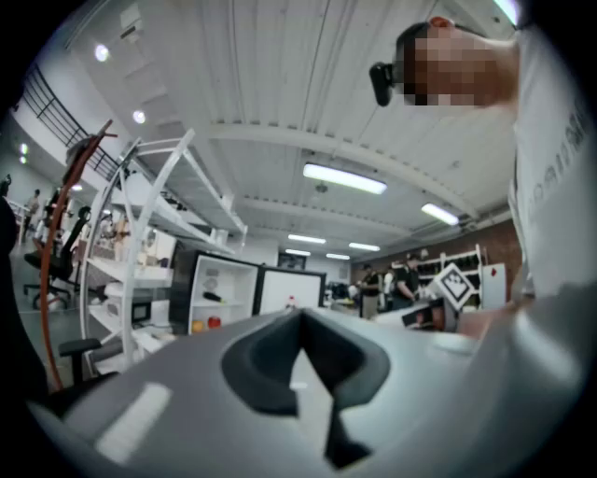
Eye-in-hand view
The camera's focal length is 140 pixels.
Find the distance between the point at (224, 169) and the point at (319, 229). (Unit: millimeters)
3249 mm.
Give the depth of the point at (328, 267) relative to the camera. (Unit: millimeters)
5397 mm.
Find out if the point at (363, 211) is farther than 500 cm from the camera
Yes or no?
No.
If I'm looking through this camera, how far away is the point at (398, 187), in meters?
2.177 m.
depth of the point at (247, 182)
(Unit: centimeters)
263.3 cm.
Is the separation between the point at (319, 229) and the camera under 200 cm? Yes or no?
No.
